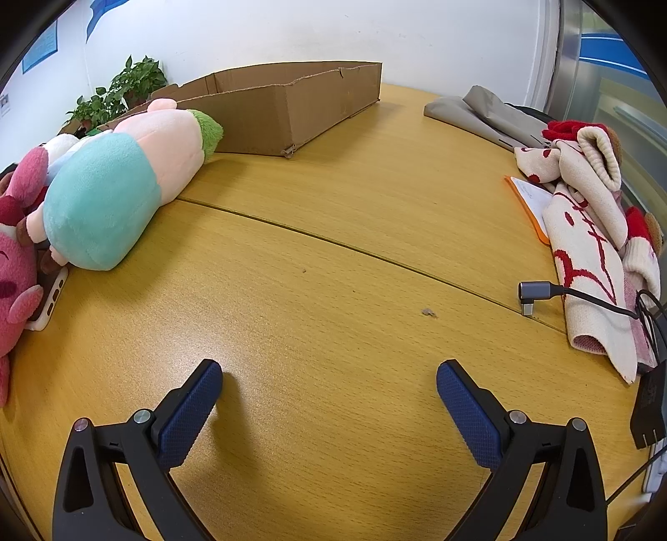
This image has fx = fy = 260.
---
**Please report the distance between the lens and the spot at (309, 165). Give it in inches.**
9.3 inches

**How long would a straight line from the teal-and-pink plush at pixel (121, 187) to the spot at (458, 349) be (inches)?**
9.5 inches

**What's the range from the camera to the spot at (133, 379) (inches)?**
4.3 inches

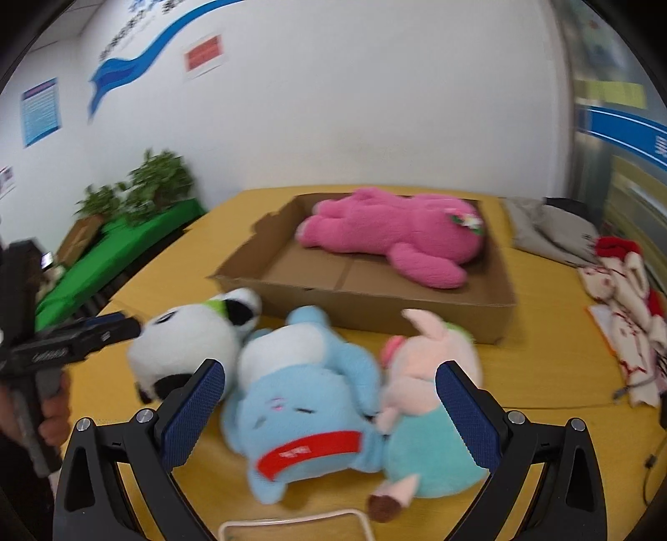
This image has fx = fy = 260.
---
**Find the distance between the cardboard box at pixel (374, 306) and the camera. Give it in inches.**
12.3 inches

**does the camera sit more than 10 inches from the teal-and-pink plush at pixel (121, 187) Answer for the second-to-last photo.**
no

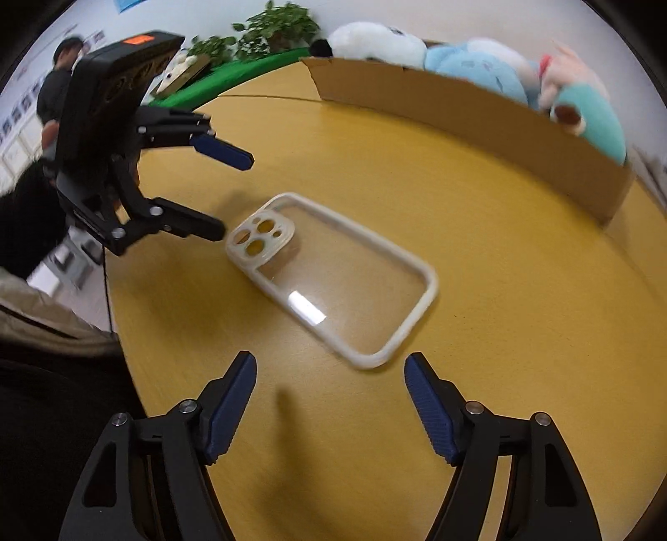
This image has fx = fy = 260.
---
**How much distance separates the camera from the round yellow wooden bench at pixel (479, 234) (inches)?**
6.4 inches

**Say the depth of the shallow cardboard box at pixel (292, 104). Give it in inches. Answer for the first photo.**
7.7 inches

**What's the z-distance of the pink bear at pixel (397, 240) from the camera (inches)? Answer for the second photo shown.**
17.7 inches

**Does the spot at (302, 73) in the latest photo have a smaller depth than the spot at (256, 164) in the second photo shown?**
yes

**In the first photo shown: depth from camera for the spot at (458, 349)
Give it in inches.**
4.7 inches

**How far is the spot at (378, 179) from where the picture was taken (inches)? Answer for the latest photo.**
8.2 inches

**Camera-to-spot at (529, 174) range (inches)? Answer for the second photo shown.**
24.1 inches

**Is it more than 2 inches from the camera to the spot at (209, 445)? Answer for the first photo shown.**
yes

